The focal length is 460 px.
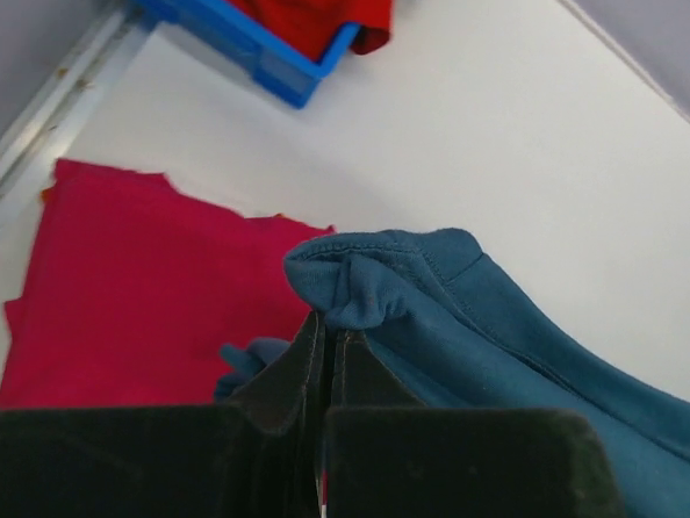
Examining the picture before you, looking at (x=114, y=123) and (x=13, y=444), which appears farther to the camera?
(x=114, y=123)

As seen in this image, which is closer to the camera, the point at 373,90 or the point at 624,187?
the point at 373,90

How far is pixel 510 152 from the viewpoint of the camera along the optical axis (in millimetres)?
527

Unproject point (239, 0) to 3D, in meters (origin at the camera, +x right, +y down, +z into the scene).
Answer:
(-0.093, -0.228, 0.404)

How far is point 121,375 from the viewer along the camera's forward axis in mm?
313

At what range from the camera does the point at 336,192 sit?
0.458m

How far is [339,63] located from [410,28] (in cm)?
9.7

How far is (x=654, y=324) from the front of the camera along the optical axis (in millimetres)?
580

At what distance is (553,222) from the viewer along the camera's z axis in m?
0.539

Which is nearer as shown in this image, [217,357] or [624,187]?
[217,357]

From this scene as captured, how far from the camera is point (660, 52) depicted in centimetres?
57.5

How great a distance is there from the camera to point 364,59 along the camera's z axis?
47.9 centimetres

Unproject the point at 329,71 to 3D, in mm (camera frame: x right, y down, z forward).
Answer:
(-13, -154, 376)

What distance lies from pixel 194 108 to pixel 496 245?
346mm

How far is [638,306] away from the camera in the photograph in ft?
1.880

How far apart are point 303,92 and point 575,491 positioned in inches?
16.79

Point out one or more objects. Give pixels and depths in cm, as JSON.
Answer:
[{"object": "red t-shirt", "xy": [315, 4], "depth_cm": 39.7}, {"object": "blue bin", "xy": [251, 56], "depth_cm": 40.0}]

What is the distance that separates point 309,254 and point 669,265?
0.643 metres
